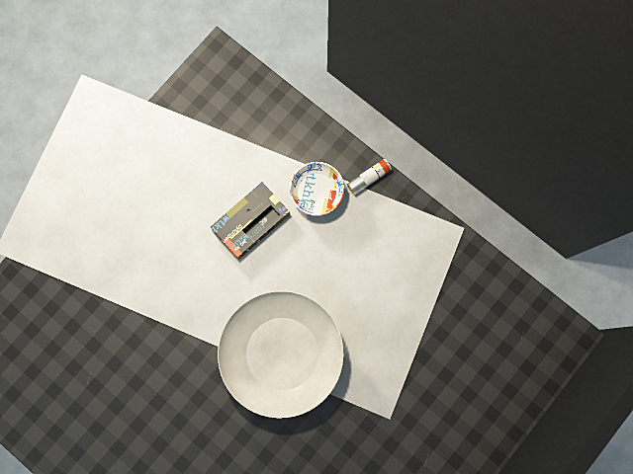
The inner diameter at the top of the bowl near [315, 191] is 8 centimeters.
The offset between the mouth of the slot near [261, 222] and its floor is 2 centimeters.
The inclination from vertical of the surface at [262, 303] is 37 deg.
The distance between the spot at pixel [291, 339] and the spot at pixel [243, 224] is 19 centimeters.
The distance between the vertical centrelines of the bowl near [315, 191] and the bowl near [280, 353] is 25 centimeters.
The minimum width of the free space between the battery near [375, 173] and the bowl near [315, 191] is 1 centimeter.
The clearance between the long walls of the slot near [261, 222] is 2 centimeters.
